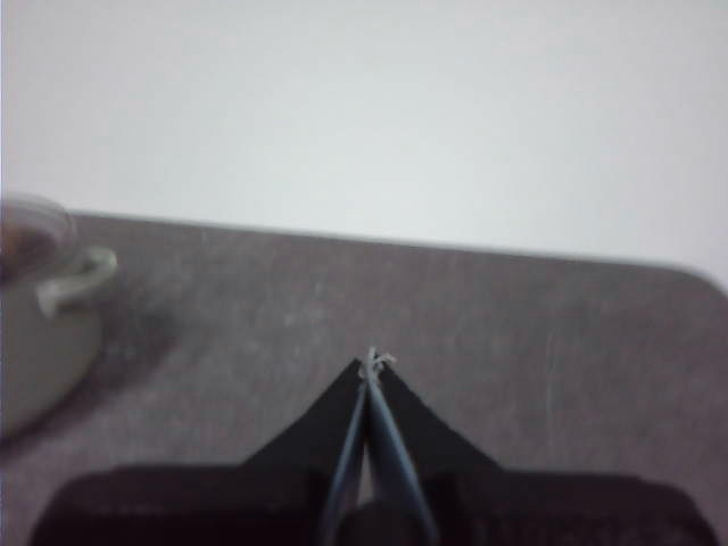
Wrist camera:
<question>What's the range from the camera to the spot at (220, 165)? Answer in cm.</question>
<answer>Somewhere near 77.6 centimeters.</answer>
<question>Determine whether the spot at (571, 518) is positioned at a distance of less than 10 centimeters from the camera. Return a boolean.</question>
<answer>true</answer>
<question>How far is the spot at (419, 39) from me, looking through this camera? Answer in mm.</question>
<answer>It's about 677 millimeters away.</answer>
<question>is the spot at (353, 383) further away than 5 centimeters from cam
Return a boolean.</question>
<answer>true</answer>
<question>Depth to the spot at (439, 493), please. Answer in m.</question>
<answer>Roughly 0.065 meters from the viewpoint.</answer>
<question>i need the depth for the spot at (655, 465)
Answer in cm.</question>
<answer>Somewhere near 40.6 centimeters.</answer>
